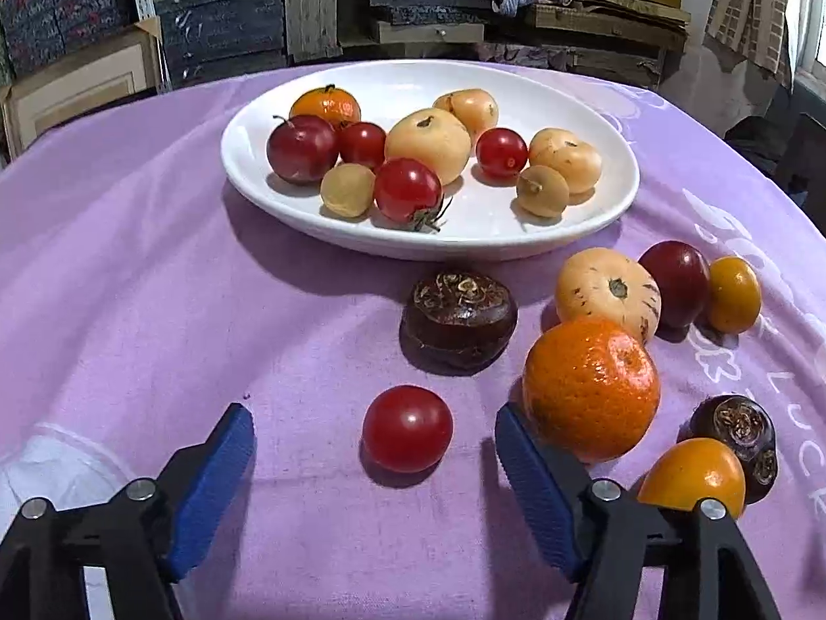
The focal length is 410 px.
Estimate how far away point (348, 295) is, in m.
0.175
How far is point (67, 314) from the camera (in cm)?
17.1
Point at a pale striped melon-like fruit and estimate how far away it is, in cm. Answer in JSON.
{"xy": [608, 295], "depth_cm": 13.5}
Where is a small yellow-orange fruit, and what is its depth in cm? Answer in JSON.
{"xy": [692, 476], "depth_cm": 8.3}
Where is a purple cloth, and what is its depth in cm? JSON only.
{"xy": [110, 315], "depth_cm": 16.5}
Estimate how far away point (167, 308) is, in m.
0.171
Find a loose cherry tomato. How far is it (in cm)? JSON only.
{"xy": [406, 428], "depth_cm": 11.3}
